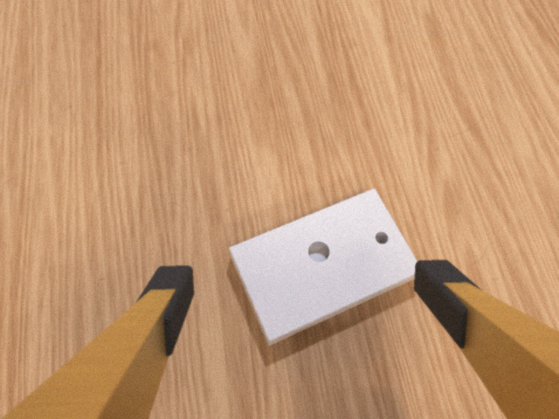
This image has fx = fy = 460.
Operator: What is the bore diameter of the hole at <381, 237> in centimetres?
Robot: 0.5
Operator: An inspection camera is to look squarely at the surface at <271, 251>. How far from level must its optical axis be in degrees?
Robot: 90
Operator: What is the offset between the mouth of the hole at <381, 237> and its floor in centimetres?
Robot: 0.9
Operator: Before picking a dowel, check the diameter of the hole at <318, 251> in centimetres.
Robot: 0.9
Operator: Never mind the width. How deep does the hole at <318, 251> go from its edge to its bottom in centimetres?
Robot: 0.5
